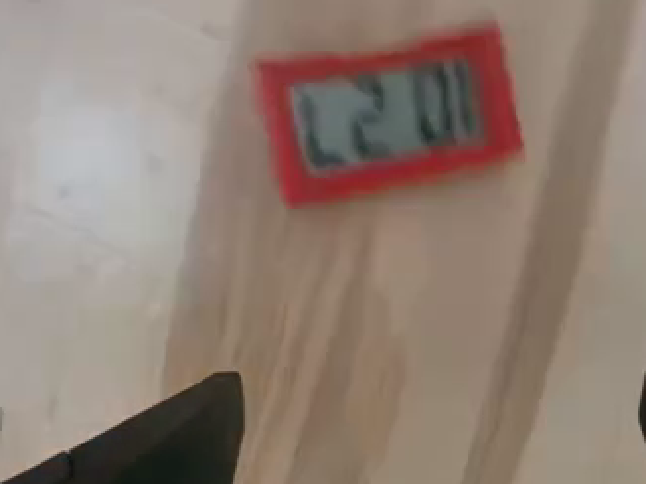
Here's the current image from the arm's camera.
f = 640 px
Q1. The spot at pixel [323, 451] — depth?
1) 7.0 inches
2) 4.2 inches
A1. 1

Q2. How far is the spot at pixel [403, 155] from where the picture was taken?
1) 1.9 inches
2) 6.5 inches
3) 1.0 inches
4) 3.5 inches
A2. 2

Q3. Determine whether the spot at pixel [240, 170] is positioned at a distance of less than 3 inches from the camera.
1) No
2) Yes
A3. 1

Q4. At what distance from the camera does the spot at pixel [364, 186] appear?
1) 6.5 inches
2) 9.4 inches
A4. 1

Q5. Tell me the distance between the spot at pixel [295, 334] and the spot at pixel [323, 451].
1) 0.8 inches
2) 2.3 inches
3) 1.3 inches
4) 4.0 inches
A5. 3

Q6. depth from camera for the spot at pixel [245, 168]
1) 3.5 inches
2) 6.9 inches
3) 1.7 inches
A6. 2

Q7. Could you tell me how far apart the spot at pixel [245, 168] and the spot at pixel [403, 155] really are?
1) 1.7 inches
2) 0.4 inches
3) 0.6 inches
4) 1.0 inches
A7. 1

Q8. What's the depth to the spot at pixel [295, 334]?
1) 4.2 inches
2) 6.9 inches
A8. 2

